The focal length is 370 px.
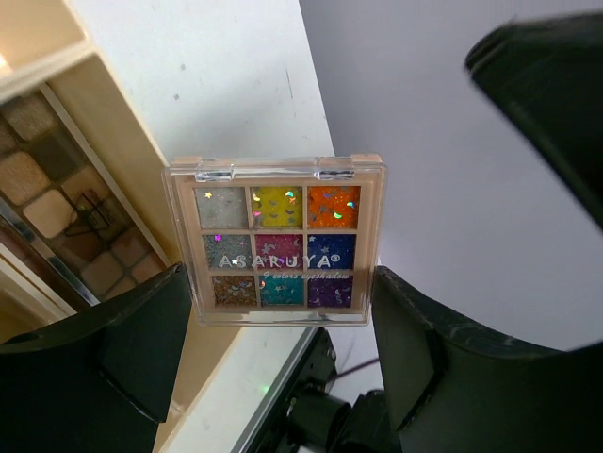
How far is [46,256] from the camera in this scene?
0.586 ft

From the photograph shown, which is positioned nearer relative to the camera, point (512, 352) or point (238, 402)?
point (512, 352)

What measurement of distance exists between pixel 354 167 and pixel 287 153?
0.27m

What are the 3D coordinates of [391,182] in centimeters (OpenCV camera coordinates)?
(13.6, -6.6, 51.7)

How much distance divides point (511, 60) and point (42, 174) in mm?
191

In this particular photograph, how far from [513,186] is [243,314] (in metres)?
0.42

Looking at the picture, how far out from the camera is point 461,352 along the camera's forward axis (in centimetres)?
6.6

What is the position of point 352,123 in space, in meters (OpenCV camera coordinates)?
(0.076, -0.139, 0.481)

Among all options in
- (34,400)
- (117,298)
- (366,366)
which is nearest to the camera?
(34,400)

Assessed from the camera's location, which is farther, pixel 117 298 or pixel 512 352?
pixel 117 298

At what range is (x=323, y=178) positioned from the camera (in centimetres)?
11.9

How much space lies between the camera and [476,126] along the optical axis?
418 millimetres

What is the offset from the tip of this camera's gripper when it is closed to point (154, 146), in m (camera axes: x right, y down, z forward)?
(-0.058, -0.055, 0.018)

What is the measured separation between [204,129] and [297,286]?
0.18 metres

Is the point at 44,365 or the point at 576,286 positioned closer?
the point at 44,365

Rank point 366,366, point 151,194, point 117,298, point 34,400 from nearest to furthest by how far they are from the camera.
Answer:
point 34,400, point 117,298, point 151,194, point 366,366

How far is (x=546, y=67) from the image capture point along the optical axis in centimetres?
8.8

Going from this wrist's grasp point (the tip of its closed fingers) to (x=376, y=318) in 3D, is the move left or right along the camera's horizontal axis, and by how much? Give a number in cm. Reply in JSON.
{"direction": "right", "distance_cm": 3.6}

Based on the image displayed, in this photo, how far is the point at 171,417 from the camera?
0.19m

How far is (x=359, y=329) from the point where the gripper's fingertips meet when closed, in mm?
480

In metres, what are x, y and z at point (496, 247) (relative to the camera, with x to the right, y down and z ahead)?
(0.280, 0.024, 0.510)

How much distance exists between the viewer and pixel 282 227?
0.13m

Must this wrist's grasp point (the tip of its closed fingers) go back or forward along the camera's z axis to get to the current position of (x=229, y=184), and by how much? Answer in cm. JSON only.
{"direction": "back", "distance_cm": 2.9}

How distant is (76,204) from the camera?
187 millimetres

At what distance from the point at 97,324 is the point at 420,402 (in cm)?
7.8

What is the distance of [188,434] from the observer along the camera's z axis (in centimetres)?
30.2

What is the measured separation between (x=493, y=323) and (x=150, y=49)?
2.031ft
